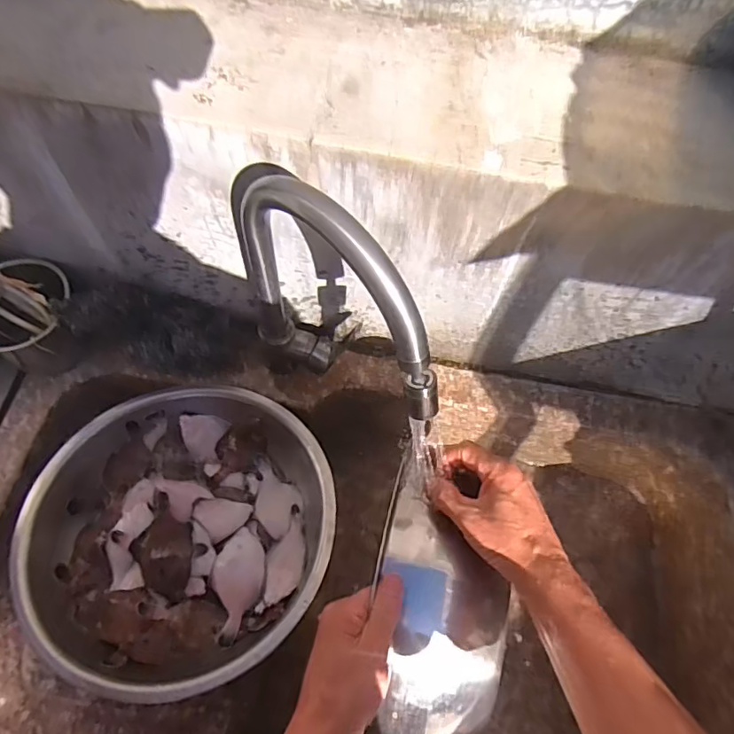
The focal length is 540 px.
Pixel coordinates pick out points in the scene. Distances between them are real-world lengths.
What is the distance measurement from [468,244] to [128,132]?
0.281 m

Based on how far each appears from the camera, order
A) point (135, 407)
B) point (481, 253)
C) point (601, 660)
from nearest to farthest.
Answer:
point (601, 660) < point (481, 253) < point (135, 407)

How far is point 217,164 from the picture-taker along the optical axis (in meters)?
0.423

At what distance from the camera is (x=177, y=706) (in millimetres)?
530

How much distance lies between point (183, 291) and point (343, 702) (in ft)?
1.512

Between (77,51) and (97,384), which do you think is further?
(97,384)

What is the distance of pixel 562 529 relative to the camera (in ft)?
2.471

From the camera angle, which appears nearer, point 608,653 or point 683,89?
point 608,653

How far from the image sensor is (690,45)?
1.305 ft

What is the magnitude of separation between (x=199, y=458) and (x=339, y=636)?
329mm

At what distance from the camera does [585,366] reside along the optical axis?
0.615 m

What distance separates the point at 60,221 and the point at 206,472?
1.021ft

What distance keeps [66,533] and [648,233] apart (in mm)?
630

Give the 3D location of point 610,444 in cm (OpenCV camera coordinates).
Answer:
(30.2, 9.6, 66.9)

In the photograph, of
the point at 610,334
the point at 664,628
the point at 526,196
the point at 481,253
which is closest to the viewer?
the point at 526,196

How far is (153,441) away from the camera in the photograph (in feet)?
2.119

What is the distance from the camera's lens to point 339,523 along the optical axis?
78.2 cm

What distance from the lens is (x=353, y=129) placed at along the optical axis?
38.7 cm

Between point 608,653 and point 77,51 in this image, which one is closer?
point 608,653

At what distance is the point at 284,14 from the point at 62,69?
17.1 cm

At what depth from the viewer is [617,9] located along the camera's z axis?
1.267 ft

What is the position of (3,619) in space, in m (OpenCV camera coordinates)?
(-0.386, 0.268, 0.571)

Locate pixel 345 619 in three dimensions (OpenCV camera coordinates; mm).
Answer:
(-16, 187, 400)
